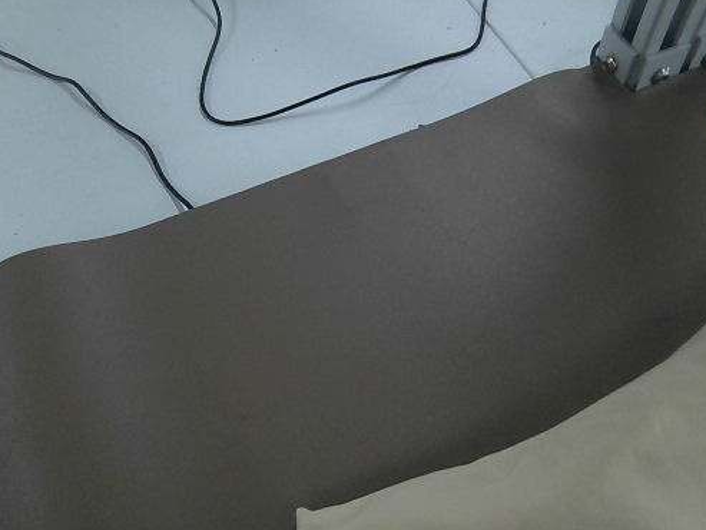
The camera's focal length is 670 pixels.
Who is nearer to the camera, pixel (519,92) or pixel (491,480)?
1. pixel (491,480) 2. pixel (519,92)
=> 1.
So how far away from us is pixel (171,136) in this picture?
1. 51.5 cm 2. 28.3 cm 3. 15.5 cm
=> 1.
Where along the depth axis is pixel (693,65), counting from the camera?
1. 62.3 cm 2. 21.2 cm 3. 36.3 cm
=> 3.
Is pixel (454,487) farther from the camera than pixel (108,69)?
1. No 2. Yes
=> 1.
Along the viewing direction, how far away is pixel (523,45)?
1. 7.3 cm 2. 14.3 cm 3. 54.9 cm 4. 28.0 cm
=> 3.
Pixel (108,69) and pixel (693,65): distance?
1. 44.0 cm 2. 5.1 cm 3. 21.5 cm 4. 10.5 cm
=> 1.
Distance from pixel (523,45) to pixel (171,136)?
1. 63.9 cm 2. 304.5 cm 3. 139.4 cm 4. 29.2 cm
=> 4.
